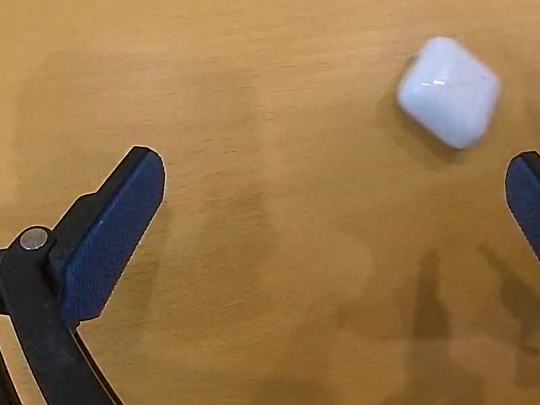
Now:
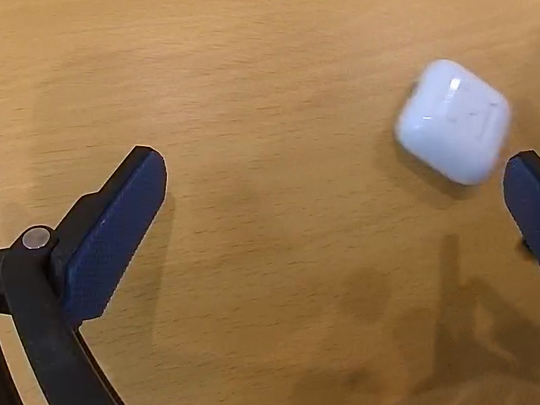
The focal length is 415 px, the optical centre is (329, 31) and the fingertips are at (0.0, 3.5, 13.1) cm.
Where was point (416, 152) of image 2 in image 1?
[414, 115]
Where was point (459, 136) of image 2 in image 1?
[454, 102]
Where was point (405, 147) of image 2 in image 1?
[404, 110]
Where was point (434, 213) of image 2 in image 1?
[428, 173]
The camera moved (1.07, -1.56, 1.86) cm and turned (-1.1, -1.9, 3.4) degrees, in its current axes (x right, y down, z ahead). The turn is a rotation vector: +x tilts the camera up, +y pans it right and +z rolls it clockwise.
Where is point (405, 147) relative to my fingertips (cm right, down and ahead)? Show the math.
In image 1: (404, 110)
Lens distortion: small
Corrected for the turn = (404, 110) rotated by (1.1, 1.9, -3.4) degrees = (422, 97)
Shift in y = 97 - 147 = -50 px
Pixels from centre = 97 - 31 = 66 px
Depth = (focal length · move down - pixels from centre · move ahead) / shift = (415 · (-1.56) - 66 · 1.86) / (-50) = (-647.4 - 122.76) / (-50) = -770.16 / (-50) = 15.4 cm
Right of the camera ≈ 2.9 cm
Down from the camera ≈ 4.5 cm
Offset = (right, down, depth) - fingertips = (2.9, 4.5, 15.4) - (0.0, 3.5, 13.1) = (2.9, 1.0, 2.3) cm
Between the fingers? no
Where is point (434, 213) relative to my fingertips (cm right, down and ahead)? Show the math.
In image 1: (428, 173)
Lens distortion: too large to triangulate
Depth by eye ≈ 14.4 cm
Right of the camera ≈ 4.0 cm
Down from the camera ≈ 7.0 cm
Offset = (right, down, depth) - fingertips = (4.0, 7.0, 14.4) - (0.0, 3.5, 13.1) = (4.0, 3.5, 1.3) cm
Between the fingers? no
